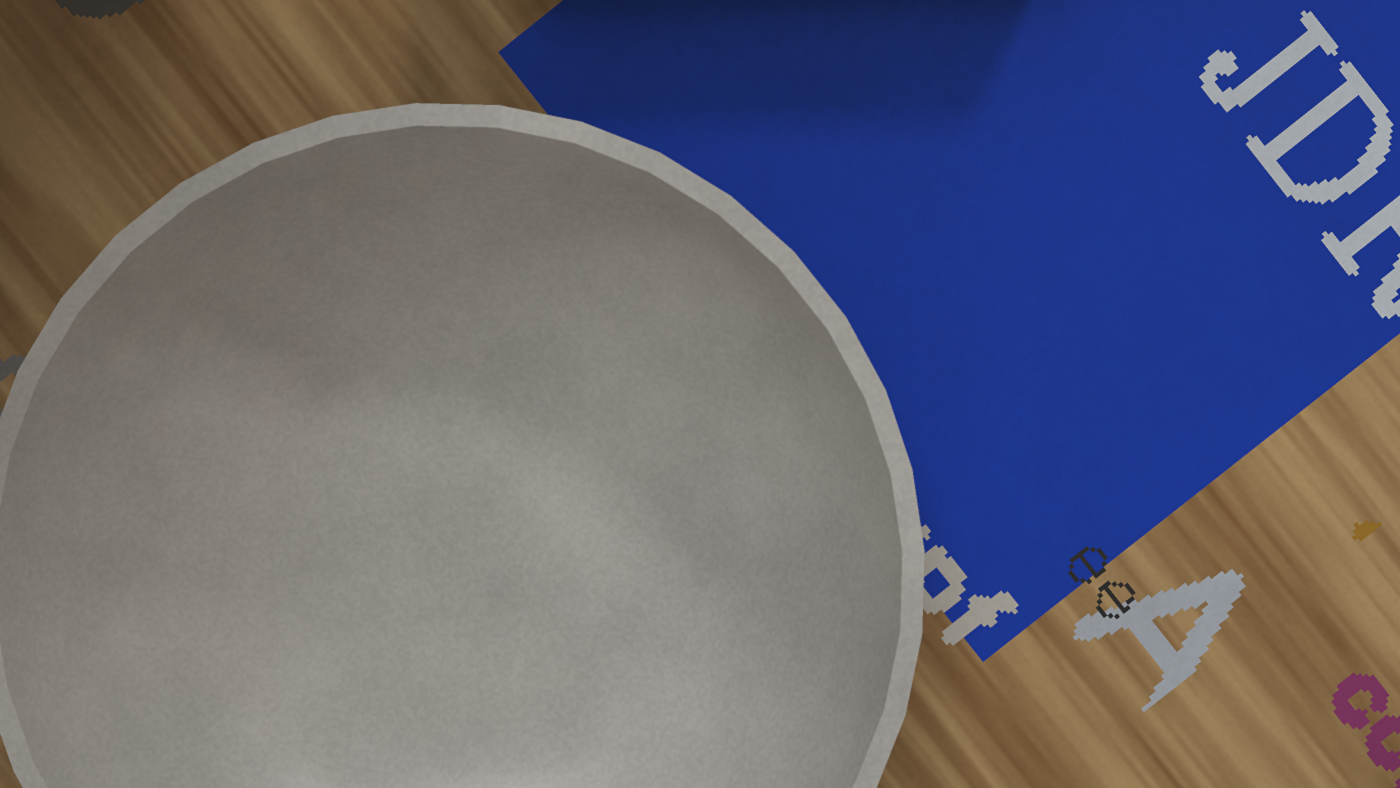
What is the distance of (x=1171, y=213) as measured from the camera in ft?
0.80

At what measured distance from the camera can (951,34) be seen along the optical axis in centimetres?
24.4

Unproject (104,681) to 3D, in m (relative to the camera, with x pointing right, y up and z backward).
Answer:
(-0.086, -0.042, -0.227)

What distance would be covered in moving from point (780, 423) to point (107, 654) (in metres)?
0.10

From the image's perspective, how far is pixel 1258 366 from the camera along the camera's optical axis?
24.6cm

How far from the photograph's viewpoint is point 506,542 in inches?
9.55

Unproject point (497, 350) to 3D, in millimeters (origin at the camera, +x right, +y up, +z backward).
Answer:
(-31, 7, -242)

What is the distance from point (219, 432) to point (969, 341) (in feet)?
0.38

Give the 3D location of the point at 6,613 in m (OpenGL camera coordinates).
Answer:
(-0.095, -0.030, -0.214)

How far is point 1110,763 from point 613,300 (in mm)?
107

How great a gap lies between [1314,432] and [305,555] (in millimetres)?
159

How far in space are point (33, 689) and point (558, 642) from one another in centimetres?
7.5

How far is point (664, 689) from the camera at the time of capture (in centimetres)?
24.3

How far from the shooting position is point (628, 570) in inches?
9.56

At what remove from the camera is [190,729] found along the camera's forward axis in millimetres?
234

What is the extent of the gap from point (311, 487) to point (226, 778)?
1.78 inches

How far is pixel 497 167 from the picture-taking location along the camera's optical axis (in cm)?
22.1

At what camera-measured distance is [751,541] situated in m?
0.24
